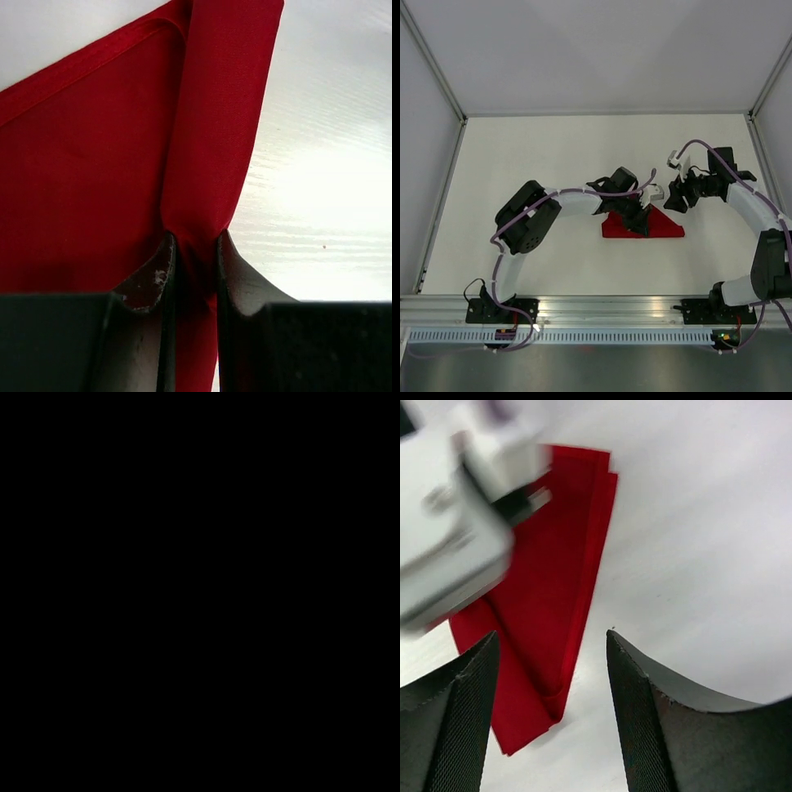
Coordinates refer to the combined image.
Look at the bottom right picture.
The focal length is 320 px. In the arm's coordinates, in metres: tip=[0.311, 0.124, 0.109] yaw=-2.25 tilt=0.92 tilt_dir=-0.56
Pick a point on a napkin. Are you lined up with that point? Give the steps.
Napkin: pixel (557, 565)
Where the gripper would land if it went straight down: (573, 630)
Gap right in the picture ≈ -0.011 m
Gap up in the picture ≈ 0.050 m
Picture right, in the arm's axes = (cos(yaw), sin(yaw)) = (cos(-2.25), sin(-2.25)) = (-0.628, -0.778)
Picture up, in the arm's axes = (-sin(yaw), cos(yaw)) = (0.778, -0.628)
Move = gap right × picture right + gap up × picture up = -0.011 × (-0.628, -0.778) + 0.050 × (0.778, -0.628) = (0.046, -0.023) m
New position = tip + move = (0.311, 0.124) + (0.046, -0.023) = (0.357, 0.101) m
Length of the move = √(0.046² + (-0.023)²) = 0.051 m
Lined up (within 0.02 m)? 0.051 ≥ 0.02, so no
